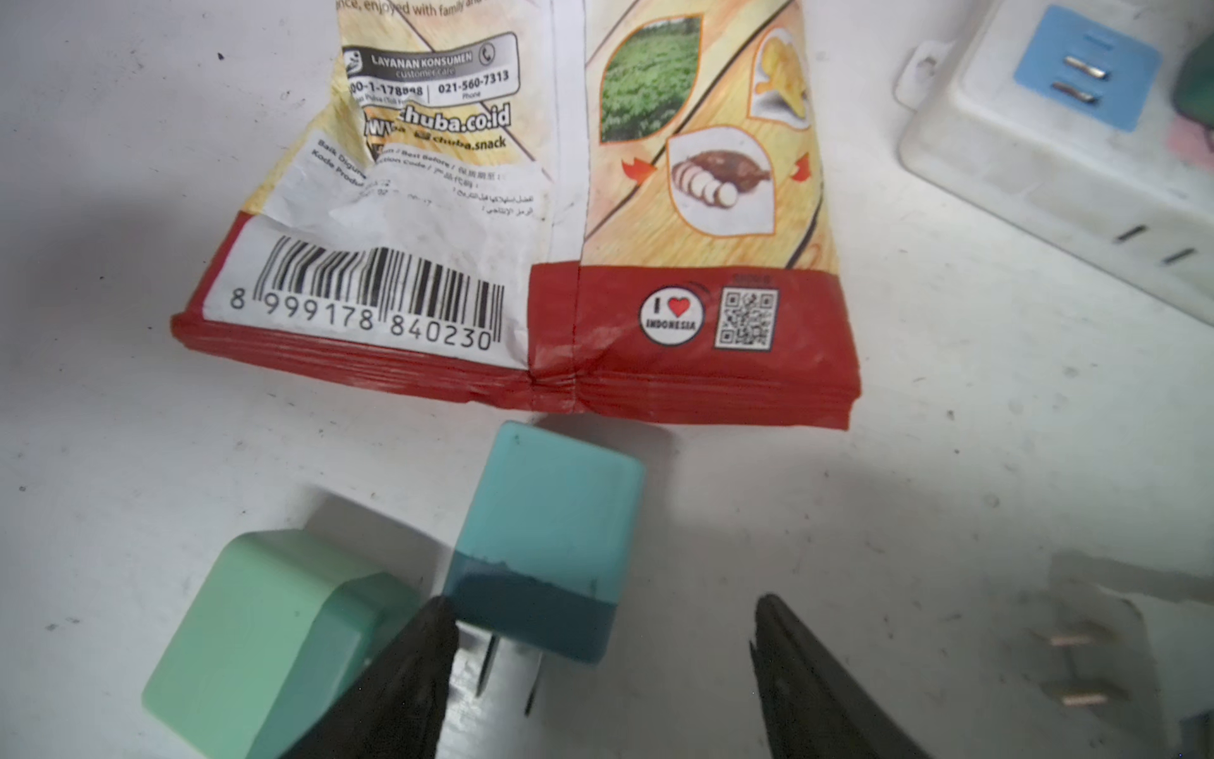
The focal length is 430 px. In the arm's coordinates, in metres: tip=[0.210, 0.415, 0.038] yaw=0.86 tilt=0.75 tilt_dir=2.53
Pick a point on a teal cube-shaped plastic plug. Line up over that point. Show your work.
Teal cube-shaped plastic plug: pixel (545, 525)
Spot straight below the gripper: (601, 613)
Offset right in the image ≈ -0.014 m
Offset up in the image ≈ 0.017 m
Image right, in the arm's axes = (cos(yaw), sin(yaw)) = (cos(0.86), sin(0.86)) = (0.652, 0.758)
Image up, in the arm's axes = (-sin(yaw), cos(yaw)) = (-0.758, 0.652)
Move = offset right × image right + offset up × image up = -0.014 × (0.652, 0.758) + 0.017 × (-0.758, 0.652) = (-0.022, 0.000) m
Target = tip + move = (0.210, 0.415) + (-0.022, 0.000) = (0.188, 0.415) m
Distance to move = √((-0.022)² + 0.000²) = 0.022 m
Lined up before the move (within 0.02 m)? 0.022 ≥ 0.02, so no
